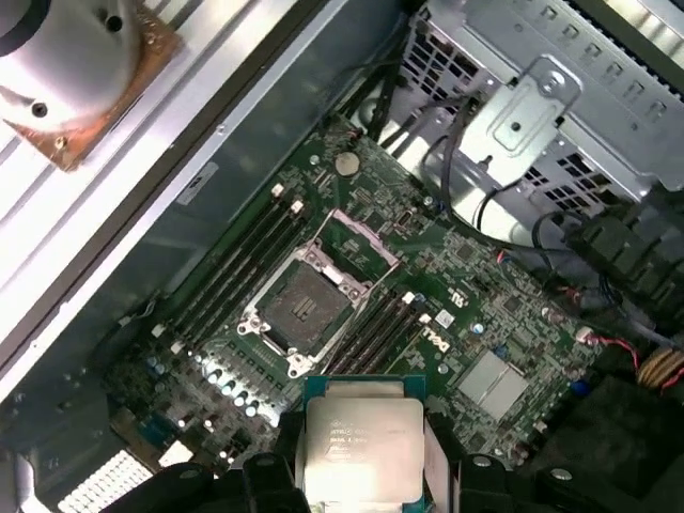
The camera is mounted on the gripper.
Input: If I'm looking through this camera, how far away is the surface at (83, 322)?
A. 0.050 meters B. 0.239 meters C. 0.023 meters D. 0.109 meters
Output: B
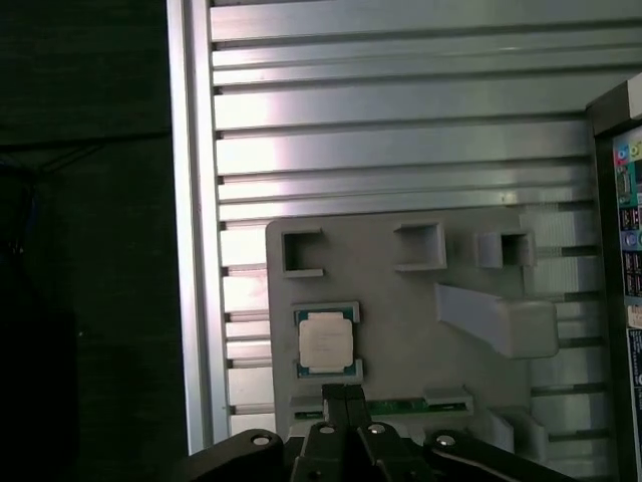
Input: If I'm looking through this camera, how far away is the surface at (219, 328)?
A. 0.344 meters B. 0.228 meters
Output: A
